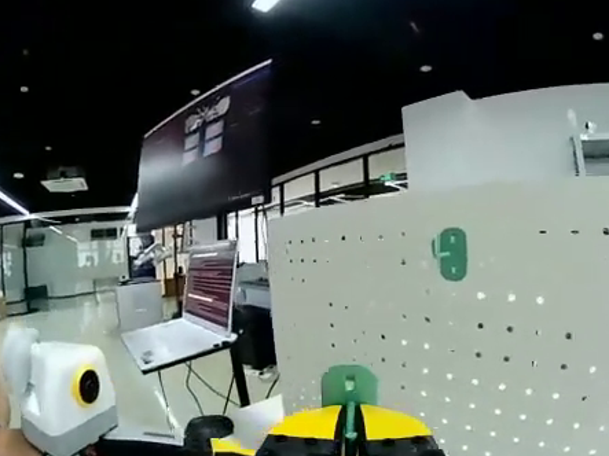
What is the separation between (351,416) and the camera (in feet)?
0.317

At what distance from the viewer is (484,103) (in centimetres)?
224.0

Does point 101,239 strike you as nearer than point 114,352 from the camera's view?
No

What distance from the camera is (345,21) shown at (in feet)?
6.228

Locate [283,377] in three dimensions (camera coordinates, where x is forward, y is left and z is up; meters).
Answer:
(0.426, 0.039, -0.239)

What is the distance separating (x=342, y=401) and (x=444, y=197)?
18.7 centimetres

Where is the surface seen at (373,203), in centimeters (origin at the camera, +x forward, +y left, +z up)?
(28.9, -6.9, 2.5)

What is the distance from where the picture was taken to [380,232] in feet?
0.921

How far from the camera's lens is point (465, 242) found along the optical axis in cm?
21.0

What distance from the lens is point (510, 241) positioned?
0.179 m

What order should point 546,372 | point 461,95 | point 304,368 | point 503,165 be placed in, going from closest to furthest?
point 546,372
point 304,368
point 503,165
point 461,95

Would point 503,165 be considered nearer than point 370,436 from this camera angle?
No

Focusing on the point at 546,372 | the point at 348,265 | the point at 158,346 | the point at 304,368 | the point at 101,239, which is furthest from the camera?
the point at 101,239

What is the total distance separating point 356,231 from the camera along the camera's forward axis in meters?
0.306

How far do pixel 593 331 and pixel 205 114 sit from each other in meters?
0.849

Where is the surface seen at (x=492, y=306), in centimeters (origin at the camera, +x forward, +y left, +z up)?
(18.7, -14.7, -5.9)

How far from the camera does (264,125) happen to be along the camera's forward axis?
59.8cm

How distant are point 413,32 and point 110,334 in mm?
4986

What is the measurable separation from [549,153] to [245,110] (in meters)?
2.495

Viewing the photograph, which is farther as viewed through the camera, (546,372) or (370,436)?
(546,372)

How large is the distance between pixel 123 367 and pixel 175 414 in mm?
1197

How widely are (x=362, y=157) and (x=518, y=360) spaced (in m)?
3.939

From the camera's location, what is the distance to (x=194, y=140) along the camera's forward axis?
0.734 metres
